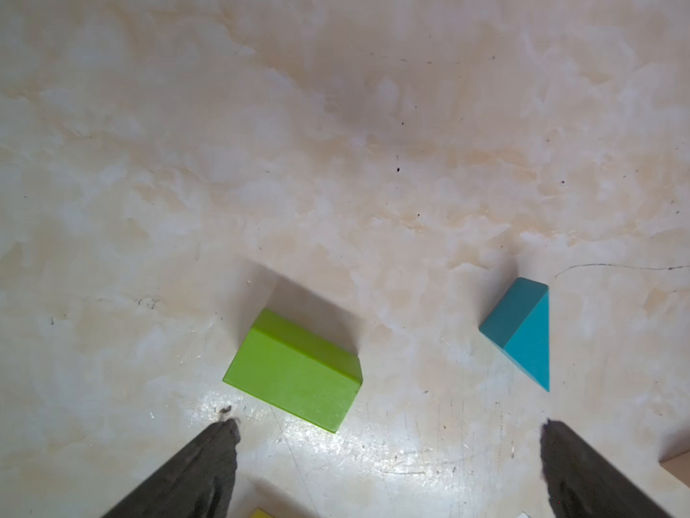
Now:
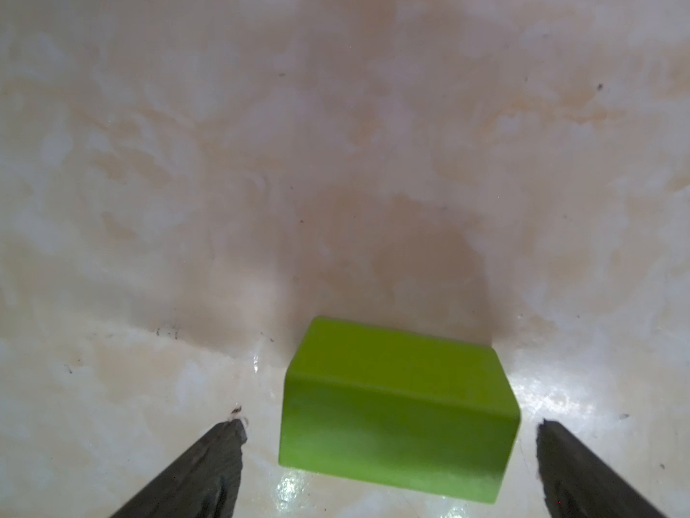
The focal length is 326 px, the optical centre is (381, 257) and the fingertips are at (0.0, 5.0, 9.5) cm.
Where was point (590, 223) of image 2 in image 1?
[411, 277]
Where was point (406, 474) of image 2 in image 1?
[295, 404]
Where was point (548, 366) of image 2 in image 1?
[387, 355]
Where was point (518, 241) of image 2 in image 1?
[376, 280]
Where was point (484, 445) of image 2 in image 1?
[339, 395]
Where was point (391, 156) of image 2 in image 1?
[317, 224]
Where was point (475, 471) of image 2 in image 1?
[331, 410]
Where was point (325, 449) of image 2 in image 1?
[254, 379]
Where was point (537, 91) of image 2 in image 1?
[391, 210]
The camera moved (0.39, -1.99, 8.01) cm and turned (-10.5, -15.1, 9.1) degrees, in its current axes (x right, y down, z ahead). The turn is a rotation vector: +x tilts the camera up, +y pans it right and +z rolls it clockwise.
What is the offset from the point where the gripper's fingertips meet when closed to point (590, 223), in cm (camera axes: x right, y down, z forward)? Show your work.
Match in image 1: (411, 277)
Lens distortion: small
Without the rotation = (411, 277) rotated by (10.5, 15.1, -9.1) degrees = (501, 204)
Disparity in x = 501 - 590 = -89 px
Pixels from centre = 501 - 381 = 120 px
Depth = (focal length * move right - pixels from centre * move ahead) / disparity = (326 * 0.39 - 120 * 8.01) / (-89) = (127.14 - 961.2) / (-89) = -834.06 / (-89) = 9.4 cm
Right of the camera = (x - centre x) * depth / focal length = (590 - 381) * 9.4 / 326 = 6.0 cm
Down from the camera = (y - centre y) * depth / focal length = (223 - 257) * 9.4 / 326 = -1.0 cm
From the fingertips = (right, down, depth) - fingertips = (6.0, -1.0, 9.4) - (0.0, 5.0, 9.5) = (6.0, -6.0, -0.1) cm
Between the fingers? no
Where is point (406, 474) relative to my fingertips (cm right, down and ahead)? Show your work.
Match in image 1: (295, 404)
Lens distortion: small
Without the rotation = (295, 404) rotated by (10.5, 15.1, -9.1) degrees = (403, 338)
Disparity in y = 338 - 474 = -136 px
Pixels from centre = 338 - 257 = 81 px
Depth = (focal length * move down - pixels from centre * move ahead) / disparity = (326 * (-1.99) - 81 * 8.01) / (-136) = (-648.74 - 648.81) / (-136) = -1297.55 / (-136) = 9.5 cm
Right of the camera: about 0.7 cm
Down from the camera: about 6.0 cm
From the fingertips = (right, down, depth) - fingertips = (0.7, 6.0, 9.5) - (0.0, 5.0, 9.5) = (0.7, 1.0, 0.0) cm
Between the fingers? yes
